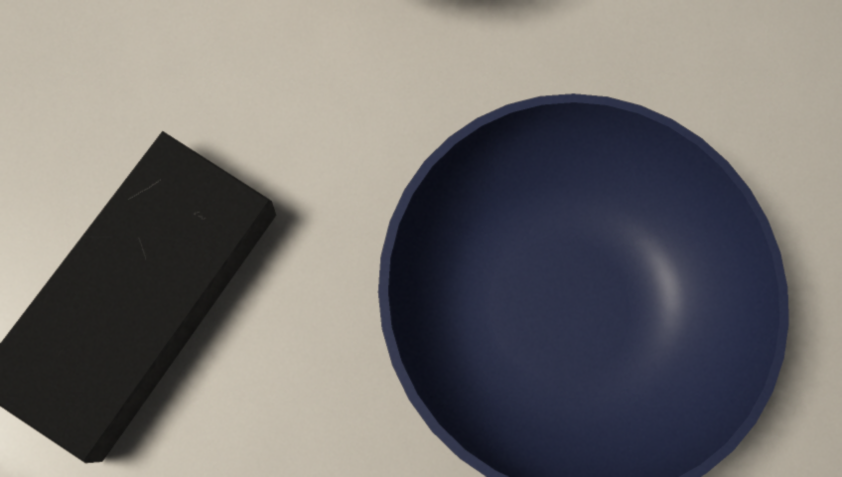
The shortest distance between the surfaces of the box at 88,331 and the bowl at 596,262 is 4.2 centimeters.
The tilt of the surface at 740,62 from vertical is 90 deg.
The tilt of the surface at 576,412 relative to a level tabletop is 32 deg.
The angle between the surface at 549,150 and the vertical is 37 deg.
